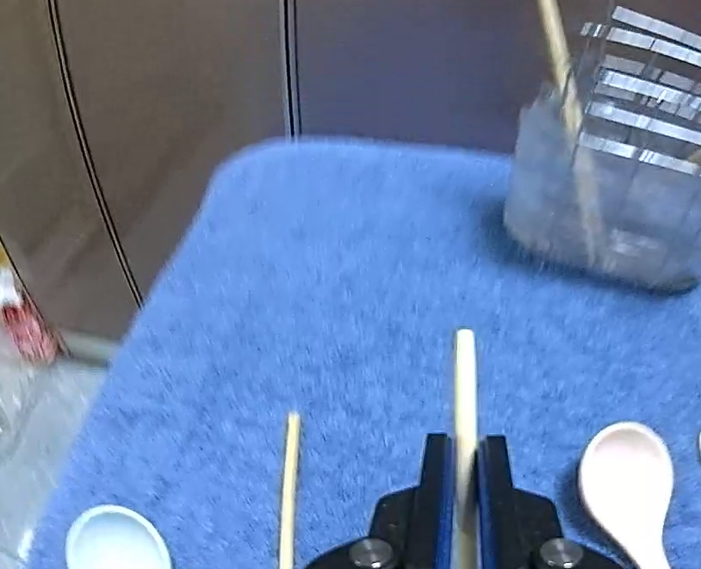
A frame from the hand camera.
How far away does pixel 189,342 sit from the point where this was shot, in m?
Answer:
In this image, the depth of pixel 189,342 is roughly 0.289 meters.
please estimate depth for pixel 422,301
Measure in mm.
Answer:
From the viewpoint of this photo, pixel 422,301 is 300 millimeters away.
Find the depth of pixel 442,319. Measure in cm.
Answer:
The distance between the lens and pixel 442,319 is 29.0 centimeters.
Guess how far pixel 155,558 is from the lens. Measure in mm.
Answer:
Along the camera's viewing axis, pixel 155,558 is 186 millimeters out.
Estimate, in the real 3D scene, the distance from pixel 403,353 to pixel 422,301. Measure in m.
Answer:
Going straight from pixel 403,353 to pixel 422,301 covers 0.039 meters.
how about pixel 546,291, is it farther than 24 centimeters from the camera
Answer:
yes
